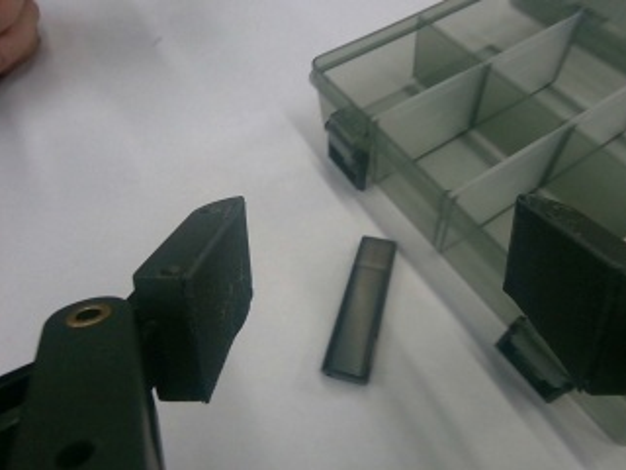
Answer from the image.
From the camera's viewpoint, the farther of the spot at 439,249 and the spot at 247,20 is the spot at 247,20.
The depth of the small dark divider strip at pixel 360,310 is 16.6cm.
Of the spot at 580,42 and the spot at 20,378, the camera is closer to the spot at 20,378.
